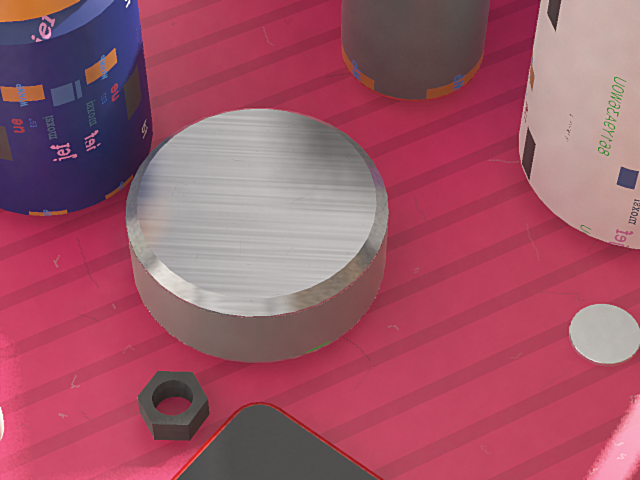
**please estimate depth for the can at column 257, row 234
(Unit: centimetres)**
51.2 centimeters

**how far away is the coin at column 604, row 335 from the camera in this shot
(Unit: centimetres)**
53.0 centimeters

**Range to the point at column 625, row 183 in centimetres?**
52.1 centimeters

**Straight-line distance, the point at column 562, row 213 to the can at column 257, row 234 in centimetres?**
10.9 centimeters

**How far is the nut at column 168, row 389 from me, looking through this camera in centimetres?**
51.3 centimeters

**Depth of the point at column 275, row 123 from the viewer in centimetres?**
53.9 centimeters

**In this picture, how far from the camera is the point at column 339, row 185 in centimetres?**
52.4 centimeters

